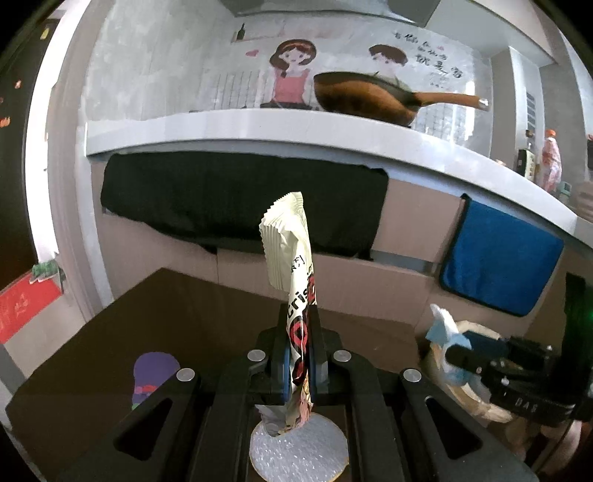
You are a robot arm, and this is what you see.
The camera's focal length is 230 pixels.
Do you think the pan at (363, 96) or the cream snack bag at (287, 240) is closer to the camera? the cream snack bag
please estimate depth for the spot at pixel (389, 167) about 13.5 inches
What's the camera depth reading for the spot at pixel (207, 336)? about 13.0 inches
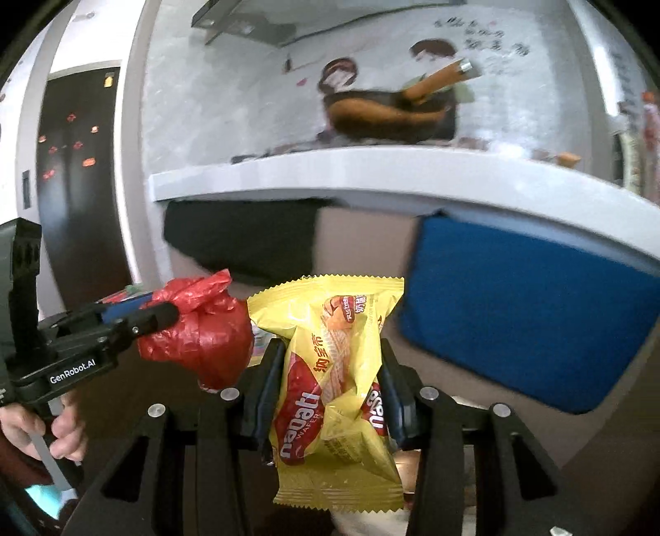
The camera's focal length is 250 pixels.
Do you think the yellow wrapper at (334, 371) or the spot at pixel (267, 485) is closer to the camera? the yellow wrapper at (334, 371)
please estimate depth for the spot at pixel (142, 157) about 26.9 inches
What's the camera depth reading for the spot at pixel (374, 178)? about 10.9 inches
